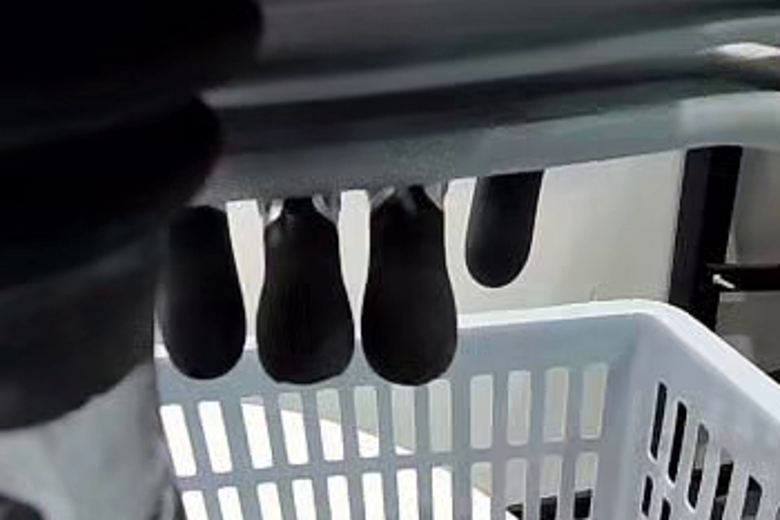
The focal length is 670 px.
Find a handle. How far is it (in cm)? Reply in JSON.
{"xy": [424, 320], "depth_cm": 11.5}
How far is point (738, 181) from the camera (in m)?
0.776
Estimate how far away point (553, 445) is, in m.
0.281
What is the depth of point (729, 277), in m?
0.782
